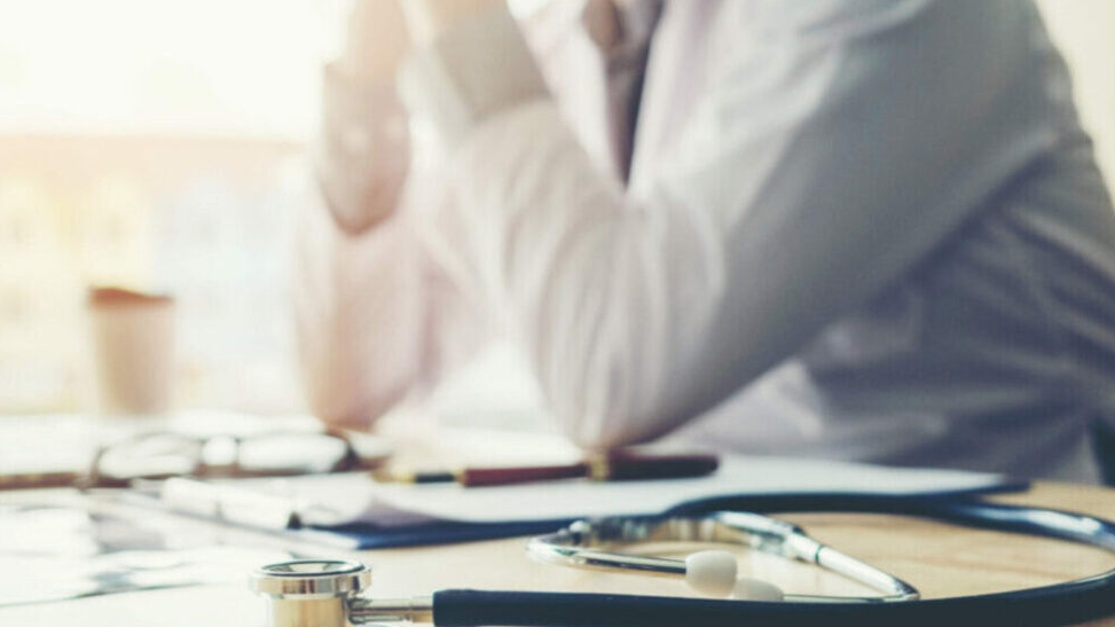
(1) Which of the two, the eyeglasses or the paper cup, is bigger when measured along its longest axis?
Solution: The eyeglasses.
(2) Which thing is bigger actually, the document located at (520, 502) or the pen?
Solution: That would be the document.
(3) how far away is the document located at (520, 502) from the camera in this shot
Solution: Looks like 24.4in.
